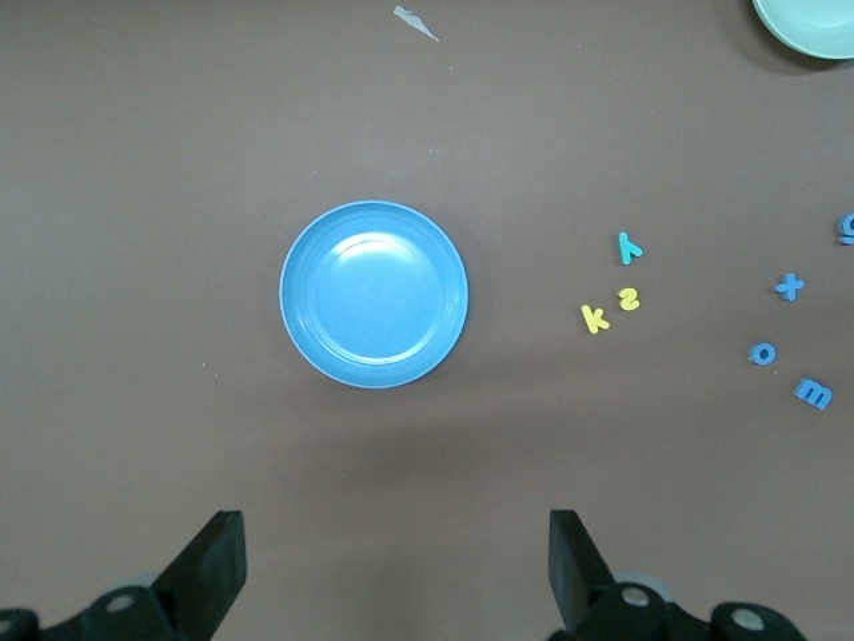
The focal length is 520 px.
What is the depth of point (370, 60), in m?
0.534
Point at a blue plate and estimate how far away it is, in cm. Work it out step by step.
Position in the image: (375, 287)
Opposite edges: (280, 294), (467, 294)
Apparent size = 467 - 280 = 187 px
Physical size ~ 19.6 cm
Depth = focal length * physical size / apparent size = 520 * 19.6 / 187 = 54.5 cm
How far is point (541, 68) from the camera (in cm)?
53.5
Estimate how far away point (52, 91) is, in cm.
53.6
